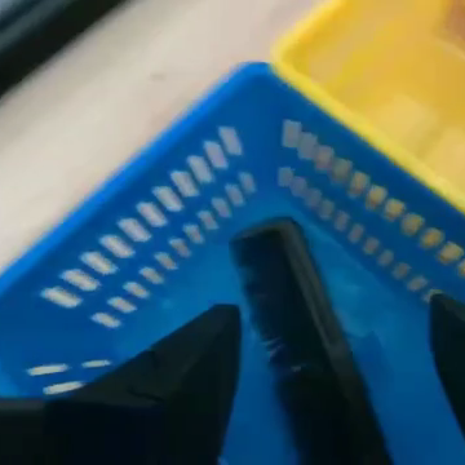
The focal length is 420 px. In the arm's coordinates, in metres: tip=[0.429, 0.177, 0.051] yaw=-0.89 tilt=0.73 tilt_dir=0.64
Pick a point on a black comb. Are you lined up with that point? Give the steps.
Black comb: pixel (291, 328)
Going straight down, the gripper lands at: (320, 332)
Gap right in the image ≈ -0.010 m
Gap up in the image ≈ 0.003 m
Image right, in the arm's axes = (cos(yaw), sin(yaw)) = (cos(-0.89), sin(-0.89)) = (0.629, -0.777)
Image up, in the arm's axes = (-sin(yaw), cos(yaw)) = (0.777, 0.629)
Move = gap right * image right + gap up * image up = -0.010 * (0.629, -0.777) + 0.003 * (0.777, 0.629) = (-0.004, 0.010) m
Target = tip + move = (0.429, 0.177) + (-0.004, 0.010) = (0.425, 0.187) m
Distance to move = sqrt((-0.004)^2 + 0.010^2) = 0.011 m
Lined up (within 0.02 m)? 0.011 < 0.02, so yes
